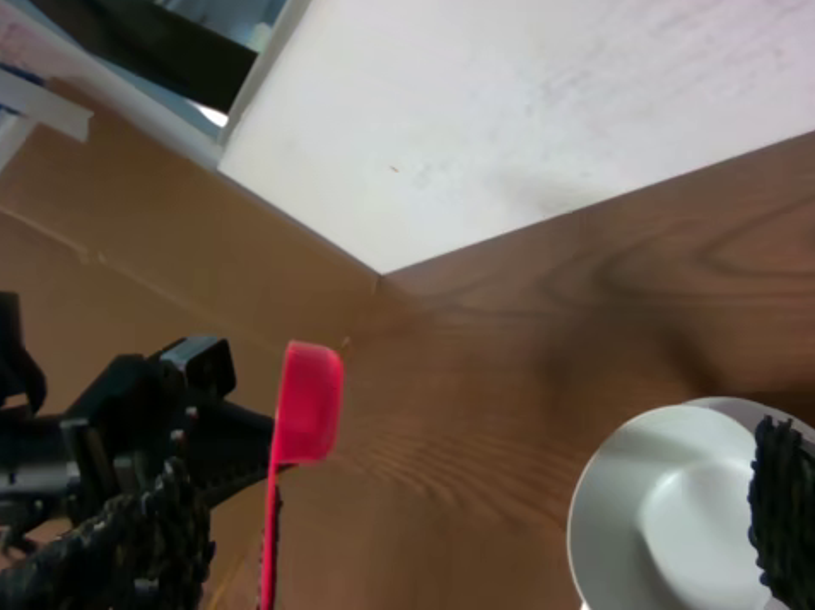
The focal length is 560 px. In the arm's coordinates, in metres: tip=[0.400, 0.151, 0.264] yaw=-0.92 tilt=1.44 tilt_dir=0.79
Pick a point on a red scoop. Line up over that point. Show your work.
Red scoop: at (308, 405)
Going straight down, the gripper lands: below the picture
Gap right in the picture ~ -0.138 m
Gap up in the picture ~ 0.135 m
Picture right, in the arm's axes = (cos(yaw), sin(yaw)) = (cos(-0.92), sin(-0.92)) = (0.606, -0.796)
Picture up, in the arm's axes = (-sin(yaw), cos(yaw)) = (0.796, 0.606)
Move = gap right * picture right + gap up * picture up = -0.138 * (0.606, -0.796) + 0.135 * (0.796, 0.606) = (0.024, 0.192) m
New position = tip + move = (0.400, 0.151) + (0.024, 0.192) = (0.424, 0.343) m
Length of the move = sqrt(0.024**2 + 0.192**2) = 0.193 m
Lined up already (within 0.02 m)? 0.193 >= 0.02, so no
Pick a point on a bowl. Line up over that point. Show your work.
Bowl: at (687, 525)
Going straight down, the gripper lands: below the picture
Gap right in the picture ~ -0.056 m
Gap up in the picture ~ 0.118 m
Picture right, in the arm's axes = (cos(yaw), sin(yaw)) = (cos(-0.92), sin(-0.92)) = (0.606, -0.796)
Picture up, in the arm's axes = (-sin(yaw), cos(yaw)) = (0.796, 0.606)
Move = gap right * picture right + gap up * picture up = -0.056 * (0.606, -0.796) + 0.118 * (0.796, 0.606) = (0.060, 0.116) m
New position = tip + move = (0.400, 0.151) + (0.060, 0.116) = (0.460, 0.267) m
Length of the move = sqrt(0.060**2 + 0.116**2) = 0.131 m
Lined up already (within 0.02 m)? 0.131 >= 0.02, so no
